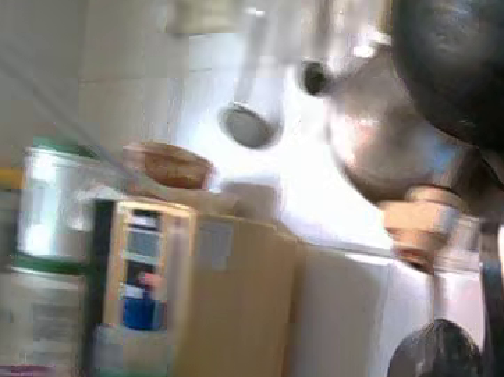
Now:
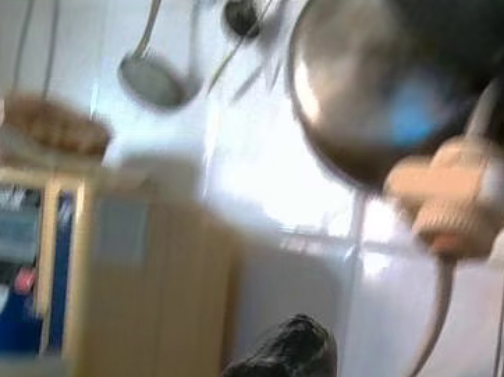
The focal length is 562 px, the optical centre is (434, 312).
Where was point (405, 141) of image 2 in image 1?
[413, 180]
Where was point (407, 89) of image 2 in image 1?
[415, 143]
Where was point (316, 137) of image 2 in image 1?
[350, 175]
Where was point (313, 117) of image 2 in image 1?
[348, 161]
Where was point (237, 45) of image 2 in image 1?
[309, 100]
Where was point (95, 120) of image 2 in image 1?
[200, 159]
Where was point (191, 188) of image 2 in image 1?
[271, 209]
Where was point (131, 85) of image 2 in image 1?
[229, 130]
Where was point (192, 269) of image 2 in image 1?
[265, 273]
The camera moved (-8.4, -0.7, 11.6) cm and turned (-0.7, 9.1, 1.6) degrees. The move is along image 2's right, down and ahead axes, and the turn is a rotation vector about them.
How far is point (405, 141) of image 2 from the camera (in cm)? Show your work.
Match in image 1: (413, 180)
Lens distortion: small
Corrected for the turn = (413, 180) rotated by (0.7, -9.1, -1.6) degrees = (318, 172)
Parallax in x = 318 - 405 = -87 px
Pixels from centre = 318 - 434 = -116 px
Depth = (focal length * move right - pixels from centre * move ahead) / parallax = (562 * (-8.4) - (-116) * 11.6) / (-87) = (-4720.8 - (-1345.6)) / (-87) = -3375.2 / (-87) = 38.8 cm
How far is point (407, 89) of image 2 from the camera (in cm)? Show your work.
Match in image 1: (415, 143)
Lens distortion: small
Corrected for the turn = (415, 143) rotated by (0.7, -9.1, -1.6) degrees = (319, 134)
Parallax in x = 319 - 407 = -88 px
Pixels from centre = 319 - 434 = -115 px
Depth = (focal length * move right - pixels from centre * move ahead) / parallax = (562 * (-8.4) - (-115) * 11.6) / (-88) = (-4720.8 - (-1334)) / (-88) = -3386.8 / (-88) = 38.5 cm
